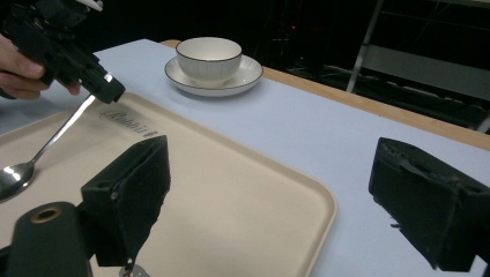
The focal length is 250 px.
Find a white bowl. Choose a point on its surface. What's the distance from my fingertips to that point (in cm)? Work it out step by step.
Where the fingertips would meet: pixel (264, 152), depth: about 11.2 cm
White bowl: pixel (208, 54), depth: about 47.5 cm
Forward = object depth - fingertip depth = 47.5 - 11.2 = 36.3 cm
Right of the fingertips: about -7.7 cm
Down from the fingertips: about -16.5 cm
Total distance = sqrt(forward^2 + right^2 + down^2) = sqrt(36.3^2 + (-7.7)^2 + (-16.5)^2) = 40.6 cm
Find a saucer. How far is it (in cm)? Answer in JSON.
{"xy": [245, 77], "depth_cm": 46.5}
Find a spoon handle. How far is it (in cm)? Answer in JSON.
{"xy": [90, 98], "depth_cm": 30.2}
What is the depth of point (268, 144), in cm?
34.7
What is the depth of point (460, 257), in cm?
6.4
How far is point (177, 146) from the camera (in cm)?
32.9
